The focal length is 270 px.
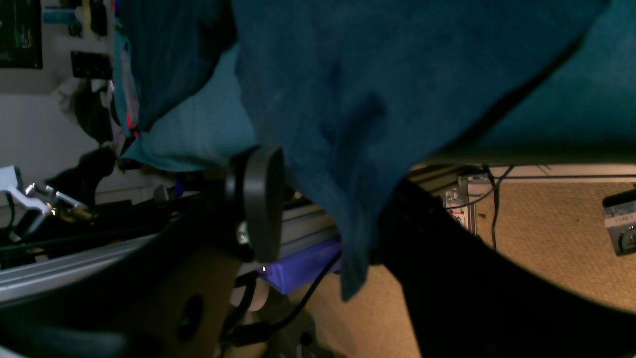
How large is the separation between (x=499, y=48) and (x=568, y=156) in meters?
0.04

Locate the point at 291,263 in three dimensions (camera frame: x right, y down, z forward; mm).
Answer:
(-33, 108, 348)

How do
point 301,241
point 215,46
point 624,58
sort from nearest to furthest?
point 624,58 → point 215,46 → point 301,241

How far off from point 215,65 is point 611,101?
9.21 inches

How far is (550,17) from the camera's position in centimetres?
6.8

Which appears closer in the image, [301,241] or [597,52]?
[597,52]

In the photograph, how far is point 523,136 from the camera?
0.09 m

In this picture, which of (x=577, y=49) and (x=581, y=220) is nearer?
(x=577, y=49)

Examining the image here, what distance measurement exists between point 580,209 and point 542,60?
0.80 m

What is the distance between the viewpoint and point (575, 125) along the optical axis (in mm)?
73

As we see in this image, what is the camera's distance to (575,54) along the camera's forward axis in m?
0.07

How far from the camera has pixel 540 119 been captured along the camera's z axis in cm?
7.8

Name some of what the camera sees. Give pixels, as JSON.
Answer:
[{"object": "pale wall", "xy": [30, 125]}]

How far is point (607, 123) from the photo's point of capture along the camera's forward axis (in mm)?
68

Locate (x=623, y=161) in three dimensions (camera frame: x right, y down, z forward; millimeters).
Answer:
(88, -5, 76)

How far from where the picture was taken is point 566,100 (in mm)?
71

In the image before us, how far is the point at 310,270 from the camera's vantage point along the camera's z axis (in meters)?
0.36
